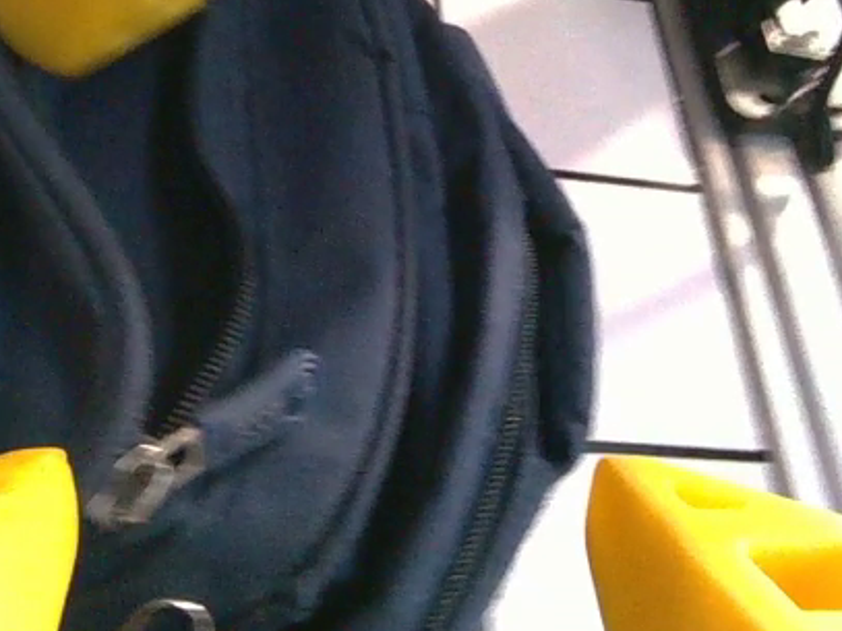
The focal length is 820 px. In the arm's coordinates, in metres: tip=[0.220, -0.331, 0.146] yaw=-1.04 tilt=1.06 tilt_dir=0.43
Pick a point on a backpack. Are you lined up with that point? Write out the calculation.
Backpack: pixel (344, 216)
Where the gripper would land if lowered straight down: (278, 572)
Gap right in the image ≈ 0.011 m
Gap up in the image ≈ 0.069 m
Image right, in the arm's axes = (cos(yaw), sin(yaw)) = (cos(-1.04), sin(-1.04)) = (0.506, -0.862)
Image up, in the arm's axes = (-sin(yaw), cos(yaw)) = (0.862, 0.506)
Move = gap right × image right + gap up × image up = 0.011 × (0.506, -0.862) + 0.069 × (0.862, 0.506) = (0.065, 0.025) m
Target = tip + move = (0.220, -0.331) + (0.065, 0.025) = (0.285, -0.306) m
Length of the move = √(0.065² + 0.025²) = 0.070 m
Lined up (within 0.02 m)? 0.070 ≥ 0.02, so no
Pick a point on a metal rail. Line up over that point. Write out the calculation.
Metal rail: pixel (766, 245)
Where the gripper would land if lowered straight down: (278, 572)
Gap right in the image ≈ 0.186 m
Gap up in the image ≈ 0.127 m
Image right, in the arm's axes = (cos(yaw), sin(yaw)) = (cos(-1.04), sin(-1.04)) = (0.506, -0.862)
Image up, in the arm's axes = (-sin(yaw), cos(yaw)) = (0.862, 0.506)
Move = gap right × image right + gap up × image up = 0.186 × (0.506, -0.862) + 0.127 × (0.862, 0.506) = (0.204, -0.096) m
Target = tip + move = (0.220, -0.331) + (0.204, -0.096) = (0.424, -0.427) m
Length of the move = √(0.204² + (-0.096)²) = 0.225 m
Lined up before the move (within 0.02 m)? 0.225 ≥ 0.02, so no
